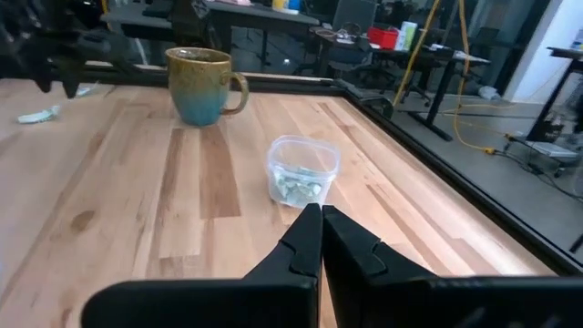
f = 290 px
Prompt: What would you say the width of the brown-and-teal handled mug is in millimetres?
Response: Around 121 millimetres across.

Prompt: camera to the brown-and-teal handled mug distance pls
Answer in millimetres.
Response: Roughly 441 millimetres.

